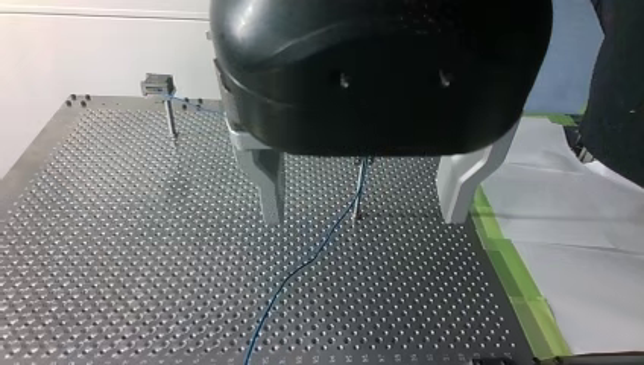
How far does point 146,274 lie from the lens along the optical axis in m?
0.637

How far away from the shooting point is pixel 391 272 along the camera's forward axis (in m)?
0.670

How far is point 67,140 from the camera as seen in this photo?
87.8cm

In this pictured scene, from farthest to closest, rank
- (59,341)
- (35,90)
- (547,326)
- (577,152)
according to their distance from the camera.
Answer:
(35,90) → (577,152) → (547,326) → (59,341)

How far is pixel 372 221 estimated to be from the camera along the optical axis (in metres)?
0.759

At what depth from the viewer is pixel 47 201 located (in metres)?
0.739

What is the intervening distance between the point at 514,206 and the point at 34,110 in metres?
1.487

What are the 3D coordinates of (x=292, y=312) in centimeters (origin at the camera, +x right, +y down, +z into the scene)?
(-4.6, 15.1, 60.3)

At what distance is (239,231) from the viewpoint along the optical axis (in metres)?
0.717

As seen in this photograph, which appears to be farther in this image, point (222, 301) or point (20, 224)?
point (20, 224)

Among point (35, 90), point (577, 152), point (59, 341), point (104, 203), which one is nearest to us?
point (59, 341)

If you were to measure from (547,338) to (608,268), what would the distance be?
0.202 meters

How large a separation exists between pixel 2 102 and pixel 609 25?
1.723m

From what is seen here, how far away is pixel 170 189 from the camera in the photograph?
786 millimetres

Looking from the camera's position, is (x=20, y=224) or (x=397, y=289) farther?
(x=20, y=224)

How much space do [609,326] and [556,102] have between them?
2.419ft

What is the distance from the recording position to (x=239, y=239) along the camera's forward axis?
0.703 m

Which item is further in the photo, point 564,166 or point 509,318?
point 564,166

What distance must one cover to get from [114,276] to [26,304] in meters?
0.106

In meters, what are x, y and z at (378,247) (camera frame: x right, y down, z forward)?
(0.080, 0.077, 0.710)

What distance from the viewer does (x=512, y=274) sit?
68.5cm

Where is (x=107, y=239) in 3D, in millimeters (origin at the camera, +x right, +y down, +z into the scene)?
(-325, 63, 683)

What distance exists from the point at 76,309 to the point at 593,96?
1.073 meters
